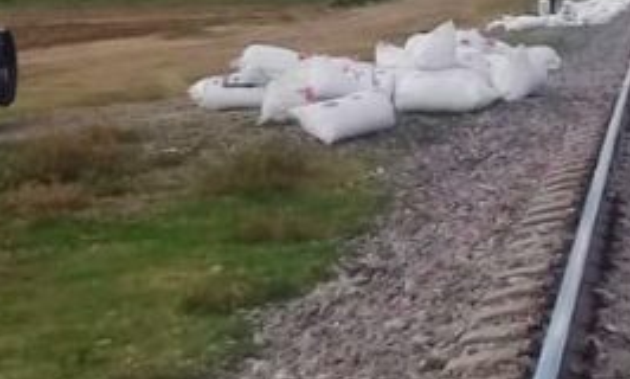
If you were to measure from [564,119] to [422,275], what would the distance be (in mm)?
8689

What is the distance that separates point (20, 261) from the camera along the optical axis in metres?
13.1

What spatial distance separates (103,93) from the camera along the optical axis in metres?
27.7

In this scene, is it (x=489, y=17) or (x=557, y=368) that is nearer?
(x=557, y=368)

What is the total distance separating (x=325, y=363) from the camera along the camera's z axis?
8716 mm

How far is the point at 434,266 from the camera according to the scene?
10914 millimetres

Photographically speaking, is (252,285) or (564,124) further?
(564,124)

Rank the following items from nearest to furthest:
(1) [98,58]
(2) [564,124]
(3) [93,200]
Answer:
1. (3) [93,200]
2. (2) [564,124]
3. (1) [98,58]

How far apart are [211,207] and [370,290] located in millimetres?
4152

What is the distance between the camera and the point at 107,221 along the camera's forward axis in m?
14.6

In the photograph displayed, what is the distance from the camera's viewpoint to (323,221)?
43.5 feet

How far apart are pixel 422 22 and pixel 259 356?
40.6 meters

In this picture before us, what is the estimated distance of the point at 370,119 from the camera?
59.4ft

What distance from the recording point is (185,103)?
24418 mm

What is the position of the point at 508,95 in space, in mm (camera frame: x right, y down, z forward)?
(2158, -1047, 21327)

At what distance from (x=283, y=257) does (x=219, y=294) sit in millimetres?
1445

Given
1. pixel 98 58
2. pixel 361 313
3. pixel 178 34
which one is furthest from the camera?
pixel 178 34

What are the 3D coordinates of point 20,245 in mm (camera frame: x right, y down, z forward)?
(-2155, 407, 13866)

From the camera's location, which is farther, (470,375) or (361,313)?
(361,313)

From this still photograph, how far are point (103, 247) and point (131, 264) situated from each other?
98 cm

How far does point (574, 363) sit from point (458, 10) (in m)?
52.3

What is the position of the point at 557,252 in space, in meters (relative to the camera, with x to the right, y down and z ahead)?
(1.29, 0.33, 10.14)

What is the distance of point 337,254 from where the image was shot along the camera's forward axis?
12.0 meters
